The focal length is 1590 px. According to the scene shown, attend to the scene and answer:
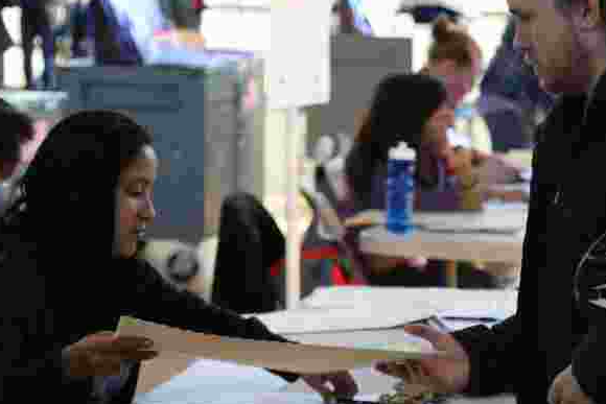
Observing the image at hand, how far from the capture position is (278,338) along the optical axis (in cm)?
271

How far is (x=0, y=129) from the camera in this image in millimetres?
3984

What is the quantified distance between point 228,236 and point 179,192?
3602mm

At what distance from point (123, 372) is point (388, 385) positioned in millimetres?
447

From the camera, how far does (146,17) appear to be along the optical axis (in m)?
7.86

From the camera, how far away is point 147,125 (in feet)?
25.4

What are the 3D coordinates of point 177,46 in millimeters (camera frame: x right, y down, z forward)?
(-631, -781, 8013)

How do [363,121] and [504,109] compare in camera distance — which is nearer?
[363,121]

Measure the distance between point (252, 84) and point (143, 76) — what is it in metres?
1.04

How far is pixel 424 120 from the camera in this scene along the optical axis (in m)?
5.01

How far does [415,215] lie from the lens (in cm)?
500

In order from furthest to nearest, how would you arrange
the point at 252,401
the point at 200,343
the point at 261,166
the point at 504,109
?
the point at 261,166 > the point at 504,109 > the point at 252,401 > the point at 200,343

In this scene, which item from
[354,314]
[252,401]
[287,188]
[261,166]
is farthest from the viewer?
[261,166]

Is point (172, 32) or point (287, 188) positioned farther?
point (172, 32)

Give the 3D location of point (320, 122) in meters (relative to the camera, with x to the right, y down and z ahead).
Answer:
(0.09, -0.42, 8.36)

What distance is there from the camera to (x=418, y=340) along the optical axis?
2787 millimetres

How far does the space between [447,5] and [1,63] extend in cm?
299

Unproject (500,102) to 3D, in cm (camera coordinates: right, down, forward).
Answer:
(87, -44, 695)

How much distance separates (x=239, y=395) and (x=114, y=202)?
0.37 metres

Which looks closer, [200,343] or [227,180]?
[200,343]

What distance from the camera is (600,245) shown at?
1.79 m

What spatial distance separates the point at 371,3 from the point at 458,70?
97.2 inches

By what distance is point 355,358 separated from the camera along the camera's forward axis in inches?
83.0
